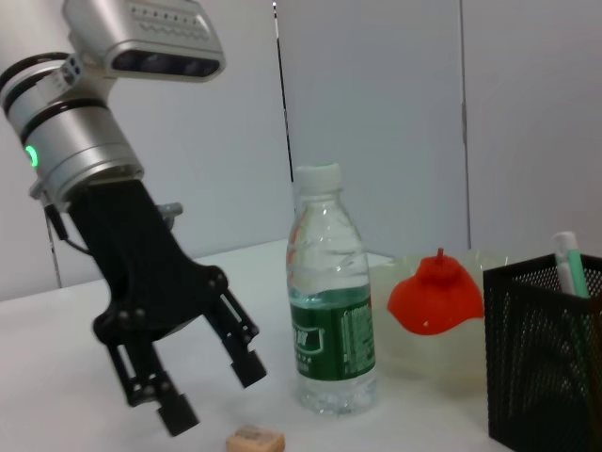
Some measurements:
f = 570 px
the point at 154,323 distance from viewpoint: 12.7 in
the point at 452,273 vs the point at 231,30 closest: The point at 452,273
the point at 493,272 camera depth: 13.5 in
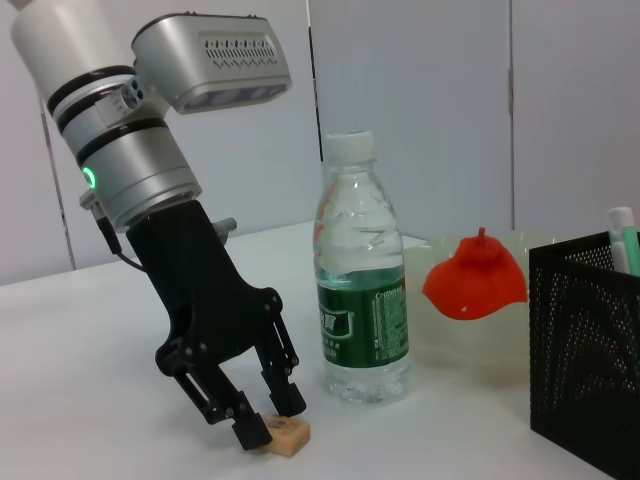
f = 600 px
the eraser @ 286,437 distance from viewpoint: 14.0 in
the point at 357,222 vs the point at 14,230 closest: The point at 357,222
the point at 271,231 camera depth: 38.6 in
